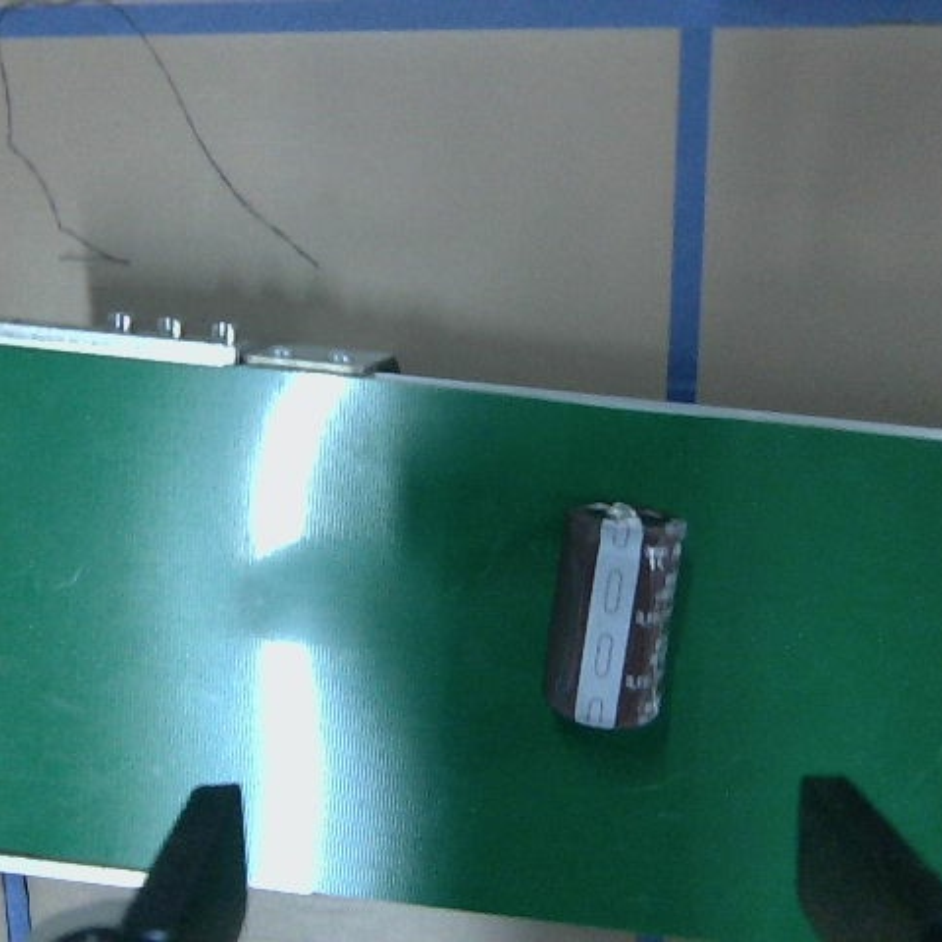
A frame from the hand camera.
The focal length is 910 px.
measured fingertip distance to the capacitor located at (623,550): 8.3cm
